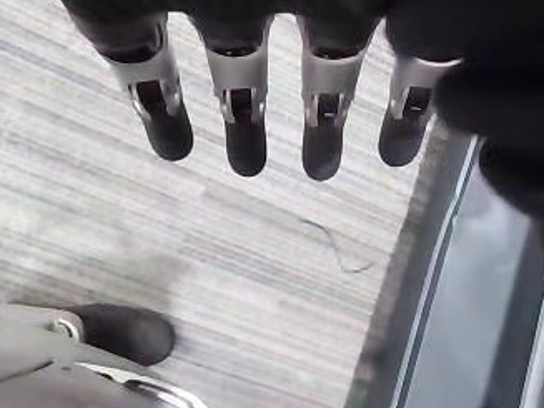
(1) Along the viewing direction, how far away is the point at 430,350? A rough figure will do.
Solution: 48 cm
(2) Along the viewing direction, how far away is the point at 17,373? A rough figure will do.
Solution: 17 cm
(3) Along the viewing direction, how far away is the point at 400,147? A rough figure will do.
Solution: 18 cm
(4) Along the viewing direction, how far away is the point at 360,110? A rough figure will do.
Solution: 67 cm
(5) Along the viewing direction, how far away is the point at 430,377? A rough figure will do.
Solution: 47 cm
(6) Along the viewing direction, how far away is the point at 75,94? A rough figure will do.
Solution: 59 cm
